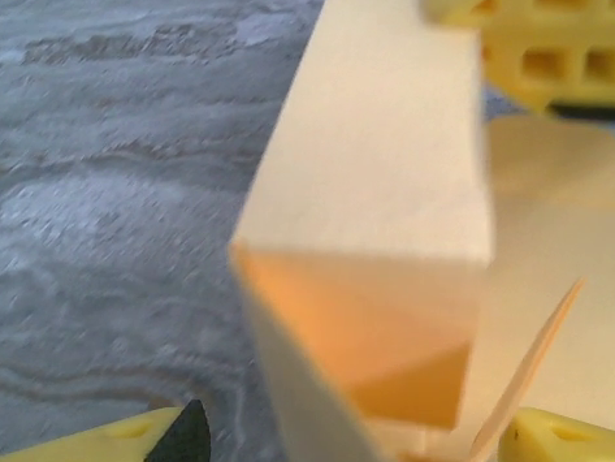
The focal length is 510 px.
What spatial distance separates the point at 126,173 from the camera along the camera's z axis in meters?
0.23

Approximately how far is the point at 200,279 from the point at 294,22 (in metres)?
0.22

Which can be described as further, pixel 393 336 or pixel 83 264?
pixel 83 264

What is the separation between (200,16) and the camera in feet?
1.10

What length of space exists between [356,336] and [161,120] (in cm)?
20.2

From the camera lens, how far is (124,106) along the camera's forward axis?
261 mm

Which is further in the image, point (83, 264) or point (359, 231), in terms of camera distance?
point (83, 264)

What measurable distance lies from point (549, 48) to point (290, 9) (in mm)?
275

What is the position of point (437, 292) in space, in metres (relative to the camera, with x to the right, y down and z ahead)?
(0.020, 0.009, 0.077)

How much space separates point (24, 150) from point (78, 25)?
0.376 ft

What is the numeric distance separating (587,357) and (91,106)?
0.25m

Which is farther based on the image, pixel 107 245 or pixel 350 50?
pixel 107 245

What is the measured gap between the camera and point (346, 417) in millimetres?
80

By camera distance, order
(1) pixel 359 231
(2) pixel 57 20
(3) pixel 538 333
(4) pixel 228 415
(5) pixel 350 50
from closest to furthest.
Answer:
(1) pixel 359 231 → (5) pixel 350 50 → (4) pixel 228 415 → (3) pixel 538 333 → (2) pixel 57 20

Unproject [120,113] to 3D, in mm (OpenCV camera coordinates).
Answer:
(-91, -57, 257)

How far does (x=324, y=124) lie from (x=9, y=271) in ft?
0.48

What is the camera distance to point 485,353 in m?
0.18

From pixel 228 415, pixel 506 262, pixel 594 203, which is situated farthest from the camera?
pixel 594 203

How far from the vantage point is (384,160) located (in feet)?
0.29

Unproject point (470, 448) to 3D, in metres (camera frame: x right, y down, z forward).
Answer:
(0.052, 0.070, 0.159)

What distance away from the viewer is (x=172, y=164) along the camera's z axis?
23.7 cm

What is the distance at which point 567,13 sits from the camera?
10.5 cm

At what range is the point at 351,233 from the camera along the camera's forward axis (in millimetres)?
79
